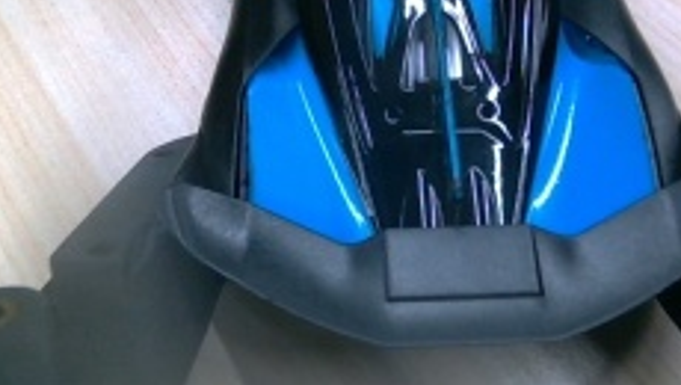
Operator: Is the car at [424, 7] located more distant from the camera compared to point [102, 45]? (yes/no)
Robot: no
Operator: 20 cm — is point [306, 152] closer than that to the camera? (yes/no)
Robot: yes
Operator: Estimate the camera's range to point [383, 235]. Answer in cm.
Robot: roughly 7.4 cm
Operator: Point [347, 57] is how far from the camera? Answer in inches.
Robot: roughly 3.6 in
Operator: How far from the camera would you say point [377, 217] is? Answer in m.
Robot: roughly 0.083 m
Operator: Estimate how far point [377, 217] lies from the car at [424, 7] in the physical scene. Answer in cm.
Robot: roughly 3.2 cm
